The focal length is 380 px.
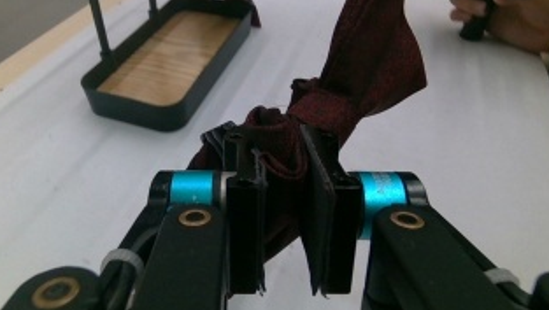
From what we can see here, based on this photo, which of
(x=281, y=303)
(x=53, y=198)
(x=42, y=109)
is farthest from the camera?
(x=42, y=109)

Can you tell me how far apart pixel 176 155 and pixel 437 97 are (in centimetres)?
25.2

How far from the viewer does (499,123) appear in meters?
0.355

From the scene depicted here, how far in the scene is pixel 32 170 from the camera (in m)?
0.282

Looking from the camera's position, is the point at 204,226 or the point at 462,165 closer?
the point at 204,226

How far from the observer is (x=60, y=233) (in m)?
0.248

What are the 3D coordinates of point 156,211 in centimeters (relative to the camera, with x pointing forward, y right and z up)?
(8.0, -2.5, -1.2)

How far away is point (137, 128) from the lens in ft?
1.054

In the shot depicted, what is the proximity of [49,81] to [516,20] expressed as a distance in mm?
490

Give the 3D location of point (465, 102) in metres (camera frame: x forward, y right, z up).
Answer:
(0.373, 0.179, 0.050)

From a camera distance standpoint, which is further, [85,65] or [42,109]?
[85,65]

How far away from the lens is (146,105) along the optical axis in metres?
0.300

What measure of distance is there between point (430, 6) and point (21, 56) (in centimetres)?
51.8

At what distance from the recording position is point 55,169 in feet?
0.936

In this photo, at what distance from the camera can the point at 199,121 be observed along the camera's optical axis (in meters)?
0.332

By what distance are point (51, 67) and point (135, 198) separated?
208 millimetres

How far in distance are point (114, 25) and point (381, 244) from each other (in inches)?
18.14

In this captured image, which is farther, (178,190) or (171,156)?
(171,156)

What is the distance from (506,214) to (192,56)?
0.304m

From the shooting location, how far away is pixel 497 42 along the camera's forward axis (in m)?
0.453

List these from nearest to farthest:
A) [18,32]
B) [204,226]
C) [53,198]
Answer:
1. [204,226]
2. [53,198]
3. [18,32]

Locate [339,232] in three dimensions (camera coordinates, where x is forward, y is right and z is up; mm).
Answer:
(82, 13, -16)

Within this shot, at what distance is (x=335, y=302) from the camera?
0.233 meters
